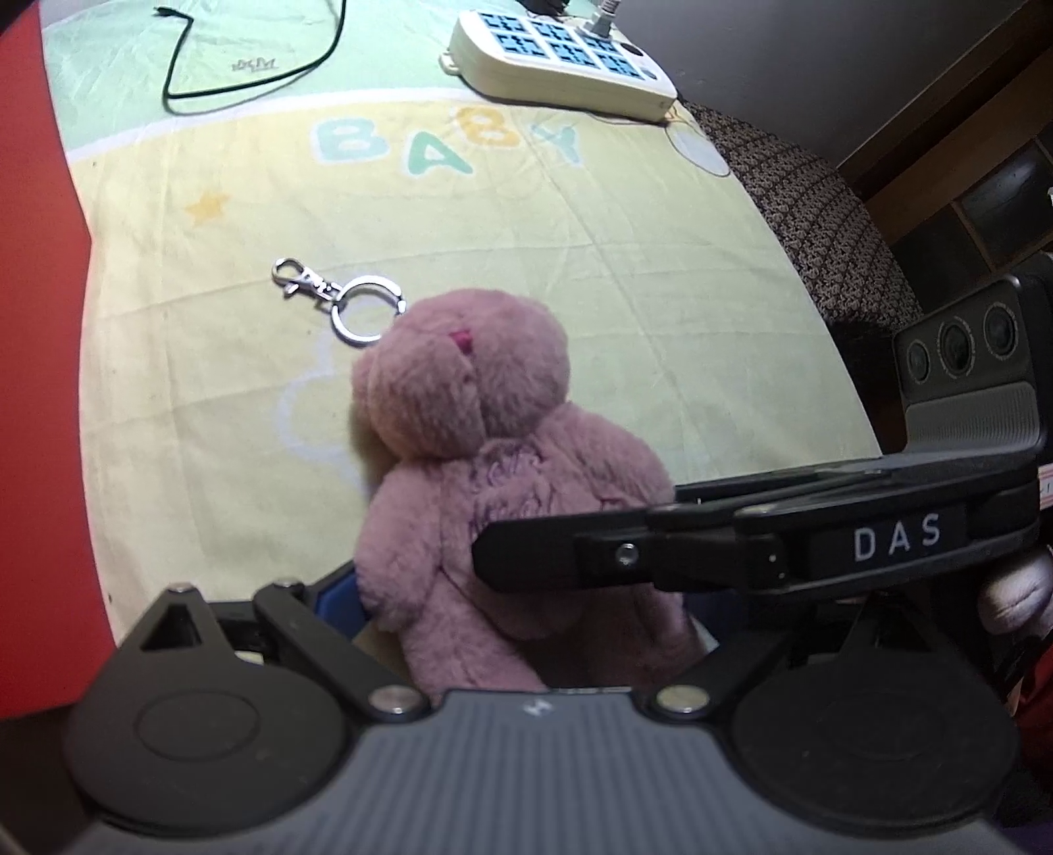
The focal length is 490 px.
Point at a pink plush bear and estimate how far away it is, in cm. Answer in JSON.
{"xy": [487, 460], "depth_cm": 13.1}
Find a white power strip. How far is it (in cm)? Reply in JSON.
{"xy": [560, 59], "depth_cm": 25.7}
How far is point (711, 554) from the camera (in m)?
0.090
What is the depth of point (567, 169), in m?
0.262
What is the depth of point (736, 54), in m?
0.588
